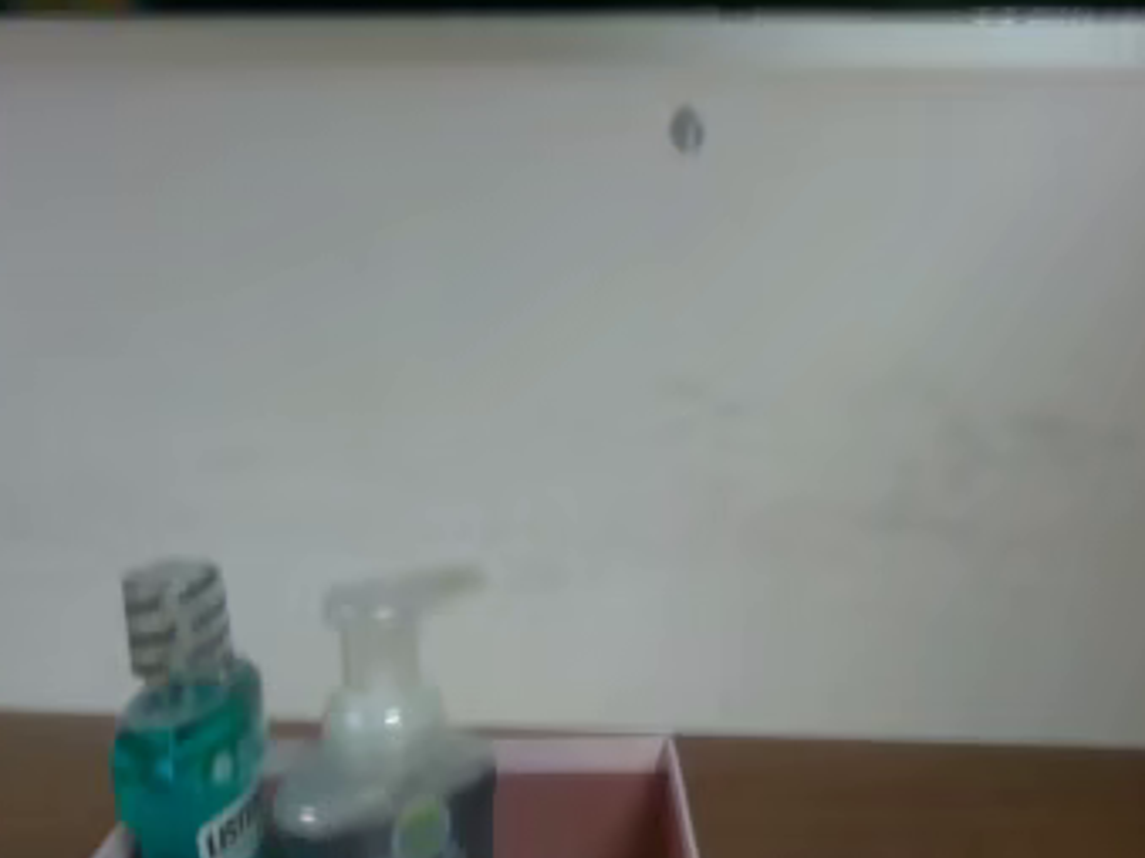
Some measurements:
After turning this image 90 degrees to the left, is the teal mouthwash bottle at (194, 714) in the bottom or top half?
bottom

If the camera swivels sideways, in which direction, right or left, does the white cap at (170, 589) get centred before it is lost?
left

